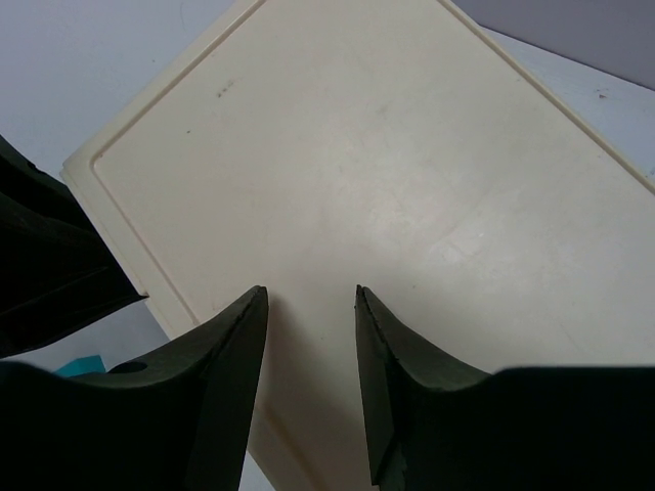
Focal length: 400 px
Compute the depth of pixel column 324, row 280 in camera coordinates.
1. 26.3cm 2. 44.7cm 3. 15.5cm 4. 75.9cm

3

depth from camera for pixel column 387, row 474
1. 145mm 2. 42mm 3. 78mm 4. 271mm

3

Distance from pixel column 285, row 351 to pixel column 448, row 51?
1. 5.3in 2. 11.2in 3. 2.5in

1

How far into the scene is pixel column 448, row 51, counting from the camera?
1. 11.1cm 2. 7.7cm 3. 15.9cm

3

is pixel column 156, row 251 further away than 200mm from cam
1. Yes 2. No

2

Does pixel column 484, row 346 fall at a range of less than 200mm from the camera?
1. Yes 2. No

1

